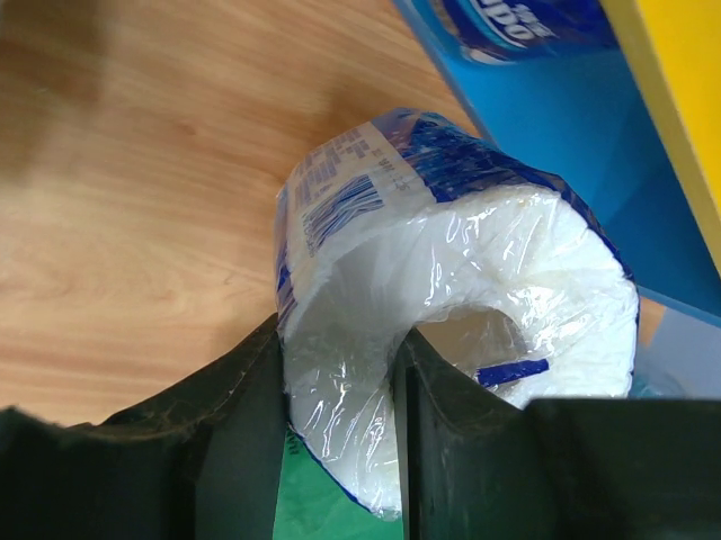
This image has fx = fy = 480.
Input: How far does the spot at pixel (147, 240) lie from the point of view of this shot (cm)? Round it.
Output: It's 25 cm away.
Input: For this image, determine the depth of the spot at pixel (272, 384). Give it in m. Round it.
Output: Approximately 0.11 m.
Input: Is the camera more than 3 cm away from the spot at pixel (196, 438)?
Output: Yep
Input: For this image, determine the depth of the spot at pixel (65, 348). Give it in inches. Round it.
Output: Roughly 10 in from the viewpoint.
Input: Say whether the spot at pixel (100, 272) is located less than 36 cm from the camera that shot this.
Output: Yep
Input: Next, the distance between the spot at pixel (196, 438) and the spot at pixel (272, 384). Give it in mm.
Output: It's about 49 mm.
